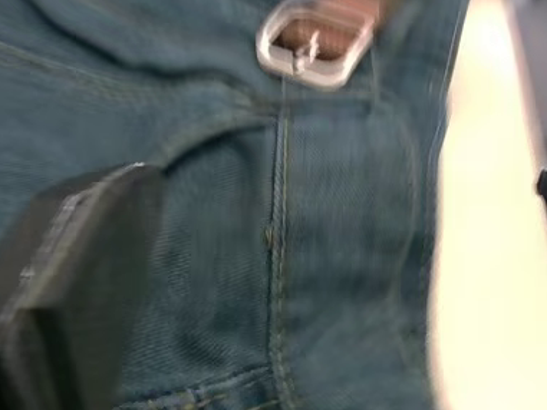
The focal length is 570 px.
Depth-wise, the spot at pixel 29,212 or the spot at pixel 386,141: which comes first?
the spot at pixel 29,212

How distant is the spot at pixel 315,177 from the spot at pixel 29,212?
0.133 m

The spot at pixel 158,360 and the spot at pixel 260,215: which of them is farther from the lens?
the spot at pixel 260,215

